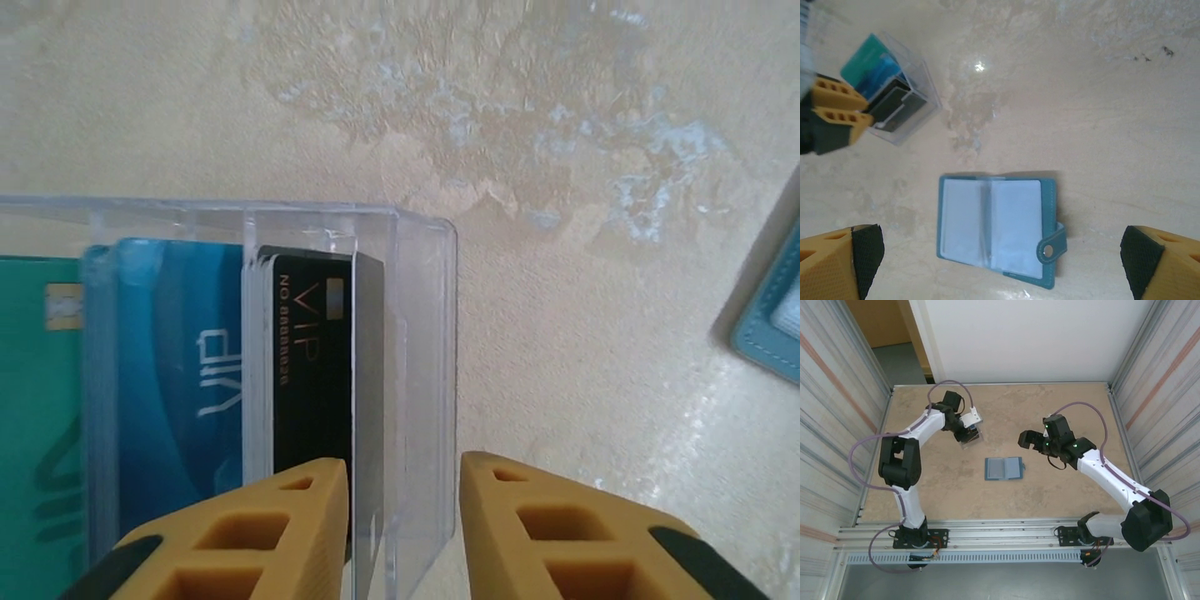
> Give the distance from the end effector fingertips to the credit cards near [188, 388].
5.4 centimetres.
